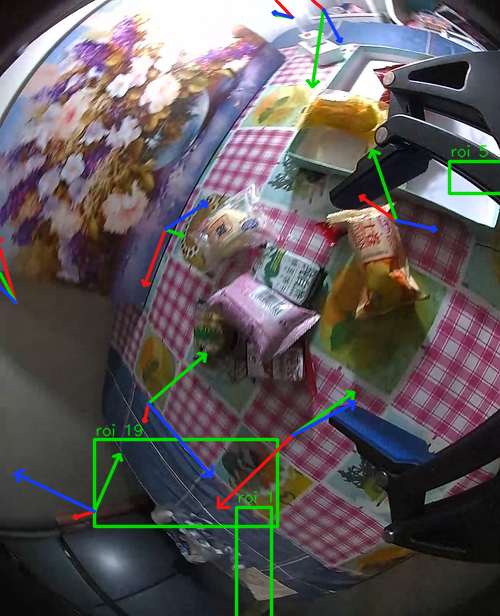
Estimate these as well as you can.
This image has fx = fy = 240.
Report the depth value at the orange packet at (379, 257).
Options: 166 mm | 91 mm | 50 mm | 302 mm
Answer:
166 mm
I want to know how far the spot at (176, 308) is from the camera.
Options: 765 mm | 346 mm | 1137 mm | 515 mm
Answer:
346 mm
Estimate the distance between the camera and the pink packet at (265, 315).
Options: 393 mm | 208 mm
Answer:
208 mm
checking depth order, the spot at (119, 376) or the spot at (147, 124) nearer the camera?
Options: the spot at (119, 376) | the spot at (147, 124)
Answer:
the spot at (147, 124)
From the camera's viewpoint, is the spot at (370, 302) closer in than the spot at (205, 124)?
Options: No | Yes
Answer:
Yes
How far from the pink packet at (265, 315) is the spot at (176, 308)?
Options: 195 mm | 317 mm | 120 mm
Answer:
195 mm
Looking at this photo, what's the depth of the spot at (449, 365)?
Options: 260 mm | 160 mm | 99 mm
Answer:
160 mm
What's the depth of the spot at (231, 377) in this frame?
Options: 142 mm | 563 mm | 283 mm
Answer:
283 mm
